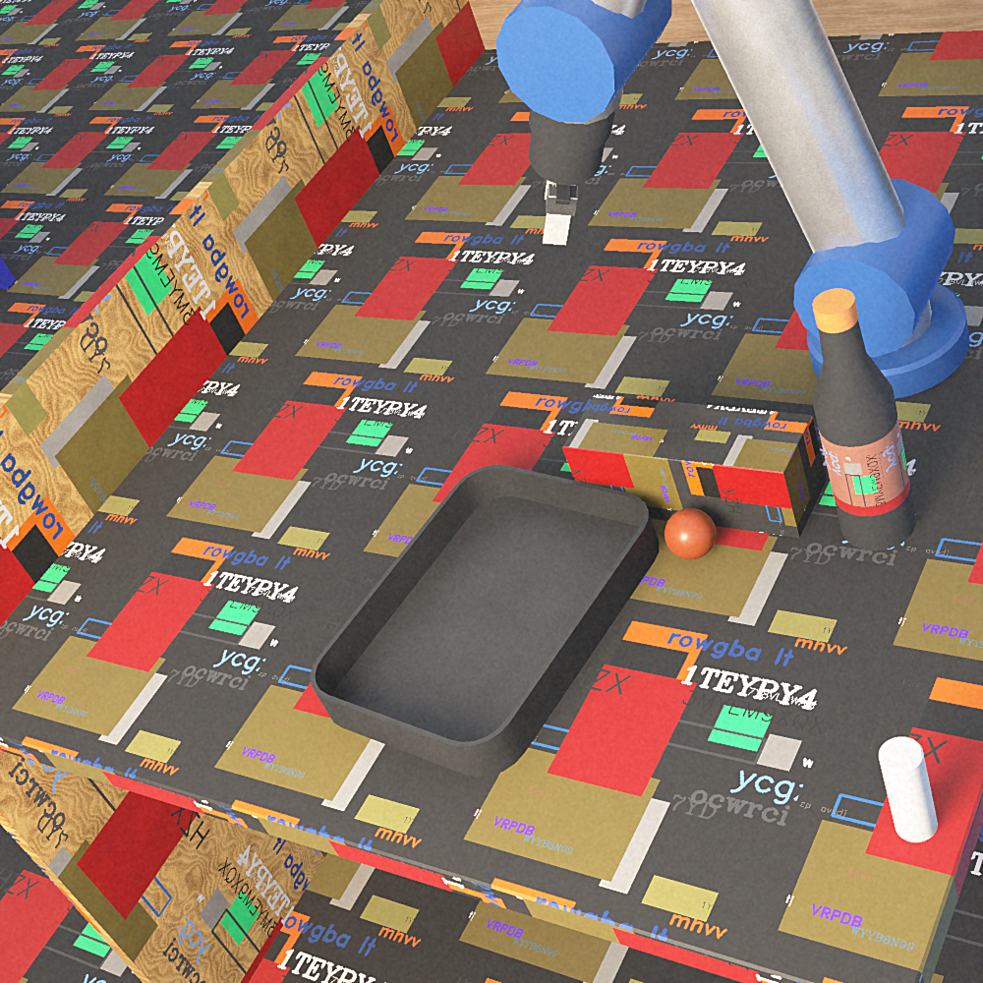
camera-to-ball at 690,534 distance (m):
1.25
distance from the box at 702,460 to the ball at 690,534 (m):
0.06
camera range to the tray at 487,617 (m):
1.30
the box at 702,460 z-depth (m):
1.25
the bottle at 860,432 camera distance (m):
1.14
